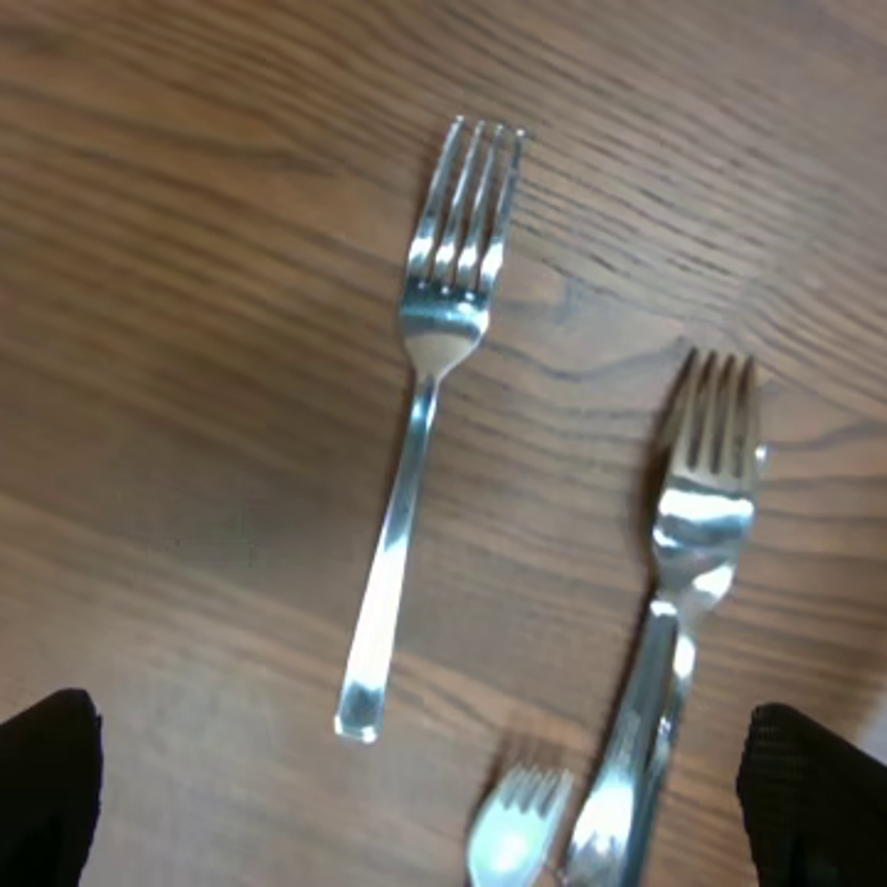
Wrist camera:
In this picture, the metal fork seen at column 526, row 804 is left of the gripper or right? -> It's right for the metal fork seen at column 526, row 804.
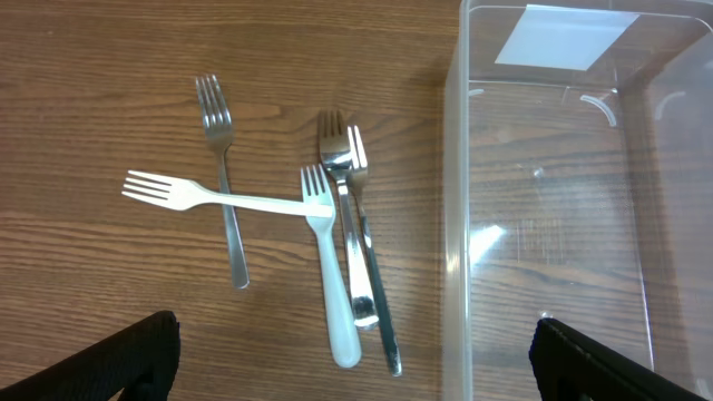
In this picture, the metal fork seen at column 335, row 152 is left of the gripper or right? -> It's left for the metal fork seen at column 335, row 152.
